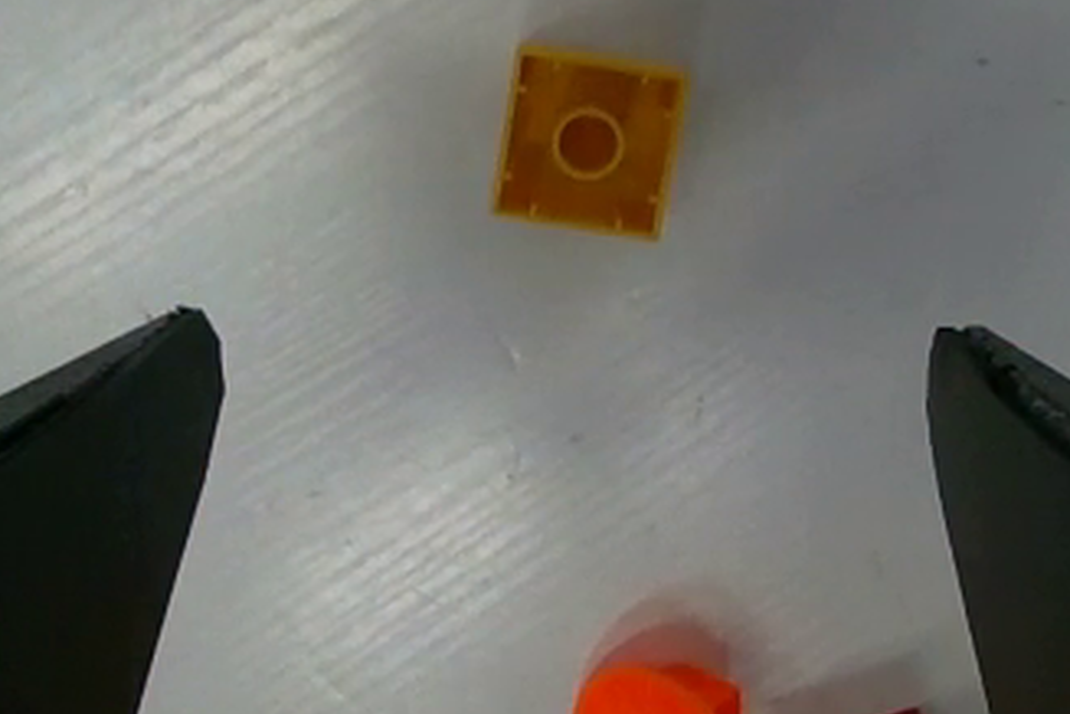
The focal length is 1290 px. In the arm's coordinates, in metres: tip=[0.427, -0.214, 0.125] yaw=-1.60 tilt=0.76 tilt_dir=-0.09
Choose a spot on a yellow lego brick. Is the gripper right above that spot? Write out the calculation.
Yellow lego brick: at (593, 126)
Spot straight below the gripper: (565, 227)
Offset right in the image ≈ 0.004 m
Offset up in the image ≈ 0.019 m
Image right, in the arm's axes = (cos(yaw), sin(yaw)) = (cos(-1.60), sin(-1.60)) = (-0.029, -1.000)
Image up, in the arm's axes = (-sin(yaw), cos(yaw)) = (1.000, -0.029)
Move = offset right * image right + offset up * image up = 0.004 * (-0.029, -1.000) + 0.019 * (1.000, -0.029) = (0.019, -0.005) m
New position = tip + move = (0.427, -0.214) + (0.019, -0.005) = (0.446, -0.219) m
Distance to move = sqrt(0.019^2 + (-0.005)^2) = 0.01965 m
Lined up (within 0.02 m)? 0.01965 < 0.02, so yes
